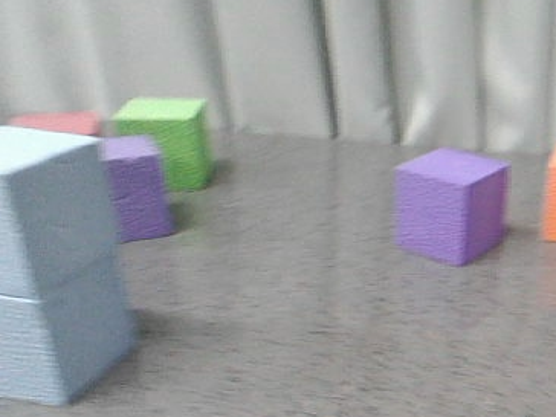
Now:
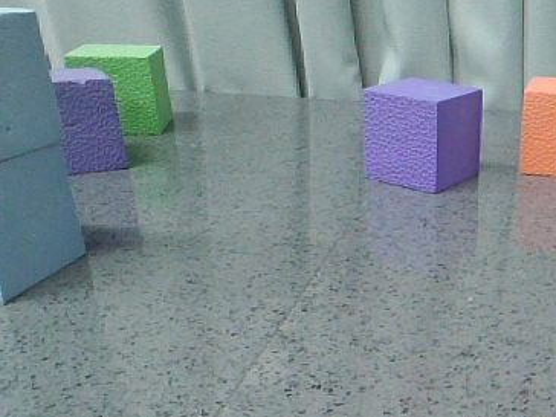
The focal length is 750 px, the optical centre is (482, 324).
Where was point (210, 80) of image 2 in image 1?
[246, 117]
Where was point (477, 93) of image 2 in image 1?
[503, 170]
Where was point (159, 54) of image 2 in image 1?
[203, 111]
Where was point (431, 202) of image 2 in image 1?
[456, 278]
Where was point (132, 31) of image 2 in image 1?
[173, 78]
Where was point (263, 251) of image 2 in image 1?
[298, 341]
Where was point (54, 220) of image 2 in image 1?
[109, 322]
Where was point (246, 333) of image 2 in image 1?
out of view
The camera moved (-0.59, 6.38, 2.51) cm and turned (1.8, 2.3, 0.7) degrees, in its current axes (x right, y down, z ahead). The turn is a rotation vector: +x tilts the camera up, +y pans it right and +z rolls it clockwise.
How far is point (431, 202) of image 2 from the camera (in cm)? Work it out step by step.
In image 1: (456, 278)
Lens distortion: small
Corrected for the turn = (456, 278) rotated by (-1.8, -2.3, -0.7) degrees = (425, 302)
Disparity in y = 302 − 202 = 100 px
Pixels from centre = 302 − 324 = -22 px
Depth = (focal length × move down − pixels from centre × move ahead) ÷ disparity = (750 × 6.38 − (-22) × 2.51) ÷ 100 = (4785 − (-55.22)) ÷ 100 = 4840.22 ÷ 100 = 48.4 cm
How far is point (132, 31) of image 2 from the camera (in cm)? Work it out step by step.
In image 1: (173, 78)
Lens distortion: small
Corrected for the turn = (173, 78) rotated by (-1.8, -2.3, -0.7) degrees = (138, 104)
Disparity in y = 104 − 31 = 73 px
Pixels from centre = 104 − 324 = -220 px
Depth = (focal length × move down − pixels from centre × move ahead) ÷ disparity = (750 × 6.38 − (-220) × 2.51) ÷ 73 = (4785 − (-552.2)) ÷ 73 = 5337.2 ÷ 73 = 73.1 cm
